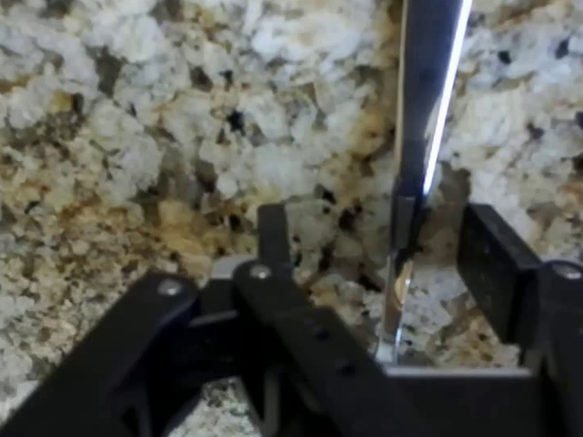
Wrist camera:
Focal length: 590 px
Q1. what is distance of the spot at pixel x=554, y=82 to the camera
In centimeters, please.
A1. 15.5 centimeters

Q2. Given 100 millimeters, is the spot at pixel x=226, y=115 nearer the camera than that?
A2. no

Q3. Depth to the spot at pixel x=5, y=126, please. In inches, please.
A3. 6.7 inches

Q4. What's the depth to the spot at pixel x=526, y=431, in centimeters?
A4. 8.6 centimeters

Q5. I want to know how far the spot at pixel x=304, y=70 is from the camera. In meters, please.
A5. 0.158 meters

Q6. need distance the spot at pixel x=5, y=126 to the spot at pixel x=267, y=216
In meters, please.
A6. 0.084 meters

